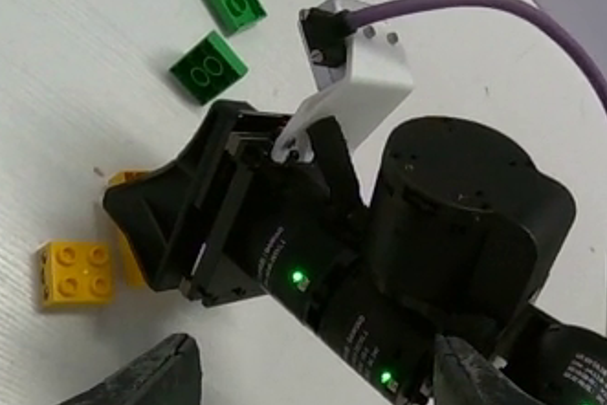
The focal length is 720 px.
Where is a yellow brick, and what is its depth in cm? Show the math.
Location: (74, 268)
Endpoints: (43, 274), (111, 271)
Size in pixels = √((111 − 43)² + (274 − 271)²) = 68 px
Real size ≈ 3.4 cm
Distance from the camera = focal length × real size ÷ size in pixels = 720 × 3.4 ÷ 68 = 36.0 cm
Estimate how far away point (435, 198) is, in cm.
23.9
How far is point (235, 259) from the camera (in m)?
0.339
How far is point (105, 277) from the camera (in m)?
0.381
